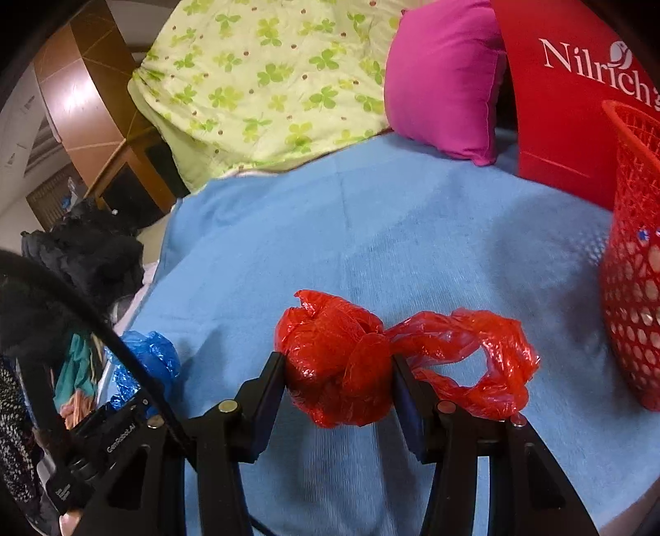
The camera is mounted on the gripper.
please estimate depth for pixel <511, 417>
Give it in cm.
~6.1 cm
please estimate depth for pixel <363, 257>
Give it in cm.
~24.9 cm
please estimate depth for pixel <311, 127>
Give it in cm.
~72.4 cm
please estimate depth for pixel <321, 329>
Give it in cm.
~11.6 cm
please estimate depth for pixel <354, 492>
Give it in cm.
~10.6 cm
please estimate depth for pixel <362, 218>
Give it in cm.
~30.8 cm
